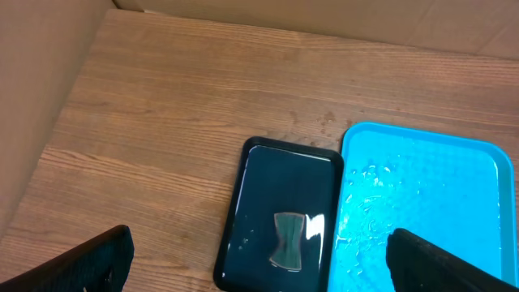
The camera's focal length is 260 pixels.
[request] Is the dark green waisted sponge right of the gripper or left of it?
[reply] right
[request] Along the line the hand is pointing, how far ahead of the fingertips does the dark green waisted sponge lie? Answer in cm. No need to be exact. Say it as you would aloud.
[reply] twenty-nine centimetres
